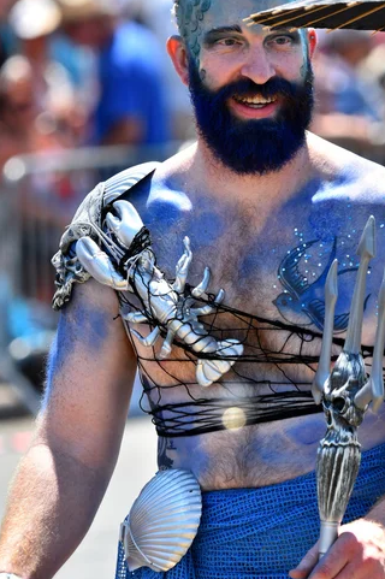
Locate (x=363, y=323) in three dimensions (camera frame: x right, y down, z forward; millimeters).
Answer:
(386, 76, 6217)

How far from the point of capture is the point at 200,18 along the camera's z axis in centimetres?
652

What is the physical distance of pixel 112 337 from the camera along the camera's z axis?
6.73 m

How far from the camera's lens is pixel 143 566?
659cm

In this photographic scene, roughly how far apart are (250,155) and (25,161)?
9482 millimetres

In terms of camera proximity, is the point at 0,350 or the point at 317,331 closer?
the point at 317,331

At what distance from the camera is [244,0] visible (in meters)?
6.41

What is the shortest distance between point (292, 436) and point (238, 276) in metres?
0.44

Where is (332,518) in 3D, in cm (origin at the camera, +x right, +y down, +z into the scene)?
(27, 45, 541)

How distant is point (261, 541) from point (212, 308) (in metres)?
0.57

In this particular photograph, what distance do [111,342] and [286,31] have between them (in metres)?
0.91

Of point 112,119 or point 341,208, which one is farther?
point 112,119

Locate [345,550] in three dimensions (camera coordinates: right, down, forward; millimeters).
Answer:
(297, 505, 5349)

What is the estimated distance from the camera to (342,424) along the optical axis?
215 inches

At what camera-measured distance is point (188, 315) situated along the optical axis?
645 cm

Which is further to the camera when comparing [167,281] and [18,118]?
[18,118]

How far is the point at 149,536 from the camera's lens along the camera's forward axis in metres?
6.47

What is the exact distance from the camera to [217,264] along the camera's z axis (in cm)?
653

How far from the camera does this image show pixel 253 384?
638cm

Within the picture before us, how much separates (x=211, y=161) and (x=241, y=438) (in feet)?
2.31

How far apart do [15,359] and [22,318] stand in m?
0.24
